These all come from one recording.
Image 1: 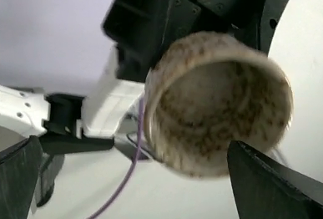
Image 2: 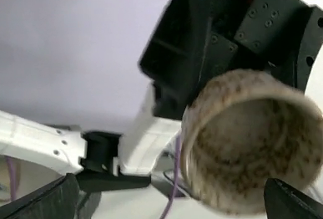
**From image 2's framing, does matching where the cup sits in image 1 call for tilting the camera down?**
Yes

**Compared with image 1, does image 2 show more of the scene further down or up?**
Up

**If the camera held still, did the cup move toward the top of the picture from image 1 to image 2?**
No

